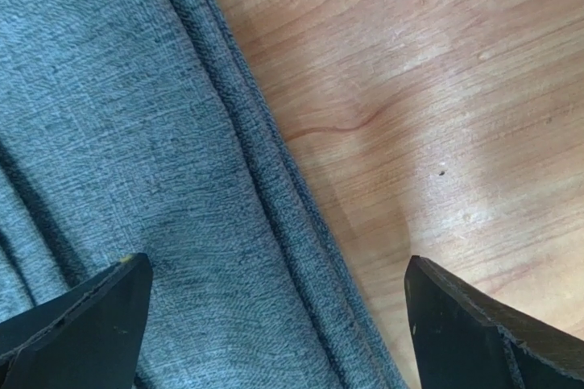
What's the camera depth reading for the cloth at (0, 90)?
14.0 cm.

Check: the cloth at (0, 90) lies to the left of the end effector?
Yes.

